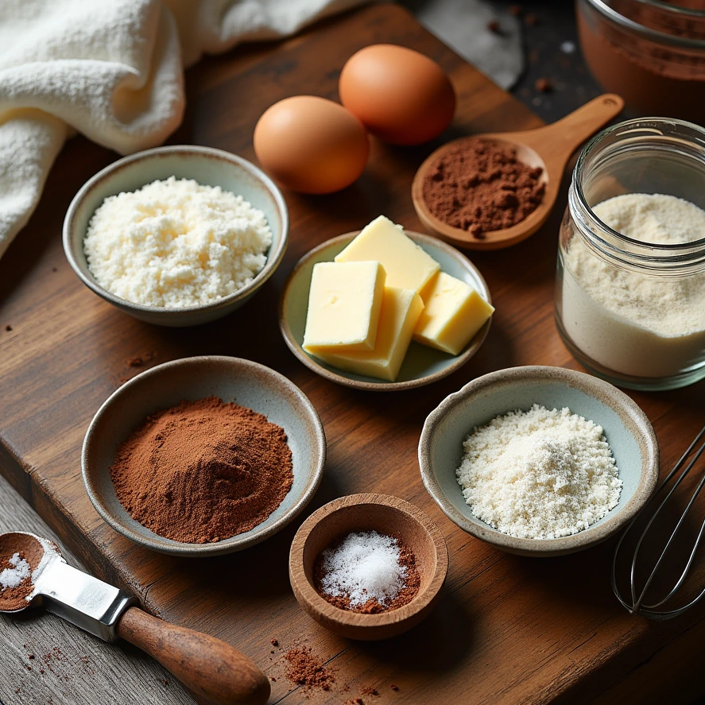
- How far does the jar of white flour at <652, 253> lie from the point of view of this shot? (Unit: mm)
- Relative to the camera, the jar of white flour at <652, 253> sits at a depth of 655mm.
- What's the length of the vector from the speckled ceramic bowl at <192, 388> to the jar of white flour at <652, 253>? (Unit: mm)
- The jar of white flour at <652, 253> lies at a distance from the speckled ceramic bowl at <192, 388> of about 226mm.
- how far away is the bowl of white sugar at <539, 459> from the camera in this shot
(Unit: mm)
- The distance from the camera to the bowl of white sugar at <539, 459> is 614mm.
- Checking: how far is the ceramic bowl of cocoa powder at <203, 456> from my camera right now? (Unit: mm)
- The estimated depth of the ceramic bowl of cocoa powder at <203, 456> from the camera is 627mm.
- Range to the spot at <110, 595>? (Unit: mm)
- In this image, the depth of the spot at <110, 595> is roughly 615mm.
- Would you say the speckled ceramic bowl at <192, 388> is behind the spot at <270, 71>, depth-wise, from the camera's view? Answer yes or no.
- no
